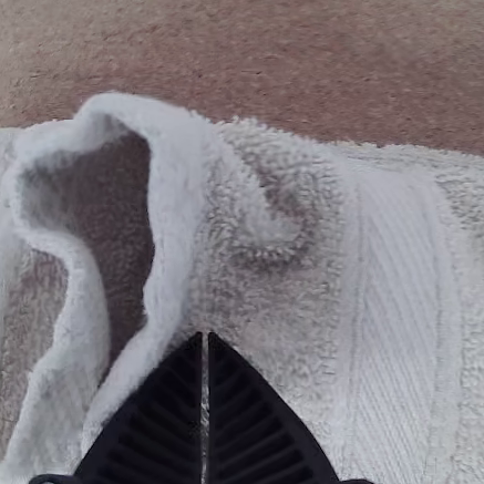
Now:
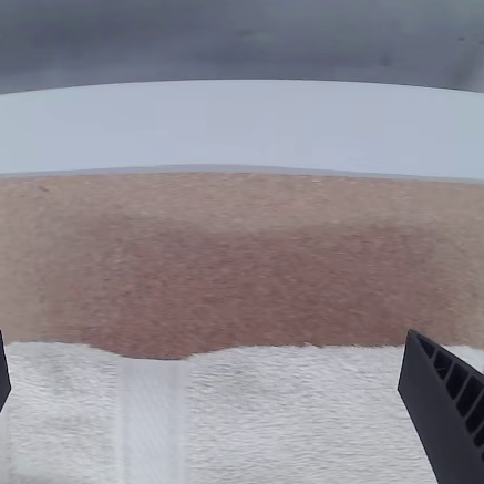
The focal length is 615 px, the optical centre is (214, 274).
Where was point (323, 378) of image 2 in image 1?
[449, 190]
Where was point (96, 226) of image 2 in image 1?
out of view
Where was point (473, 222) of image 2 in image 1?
out of view
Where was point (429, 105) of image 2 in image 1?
out of view
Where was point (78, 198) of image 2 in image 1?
out of view
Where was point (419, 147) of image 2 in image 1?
out of view
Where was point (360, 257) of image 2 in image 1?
out of view
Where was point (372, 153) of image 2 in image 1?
out of view
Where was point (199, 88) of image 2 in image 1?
out of view
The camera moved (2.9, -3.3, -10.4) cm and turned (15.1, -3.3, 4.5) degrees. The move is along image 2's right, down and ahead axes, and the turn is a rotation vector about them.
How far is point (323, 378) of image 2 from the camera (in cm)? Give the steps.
Match in image 1: (449, 190)
Lens distortion: too large to triangulate
Estimated depth ~ 26.7 cm
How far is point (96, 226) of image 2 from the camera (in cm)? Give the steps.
Match in image 1: out of view, so can't triangulate
Estimated depth ~ 28.9 cm
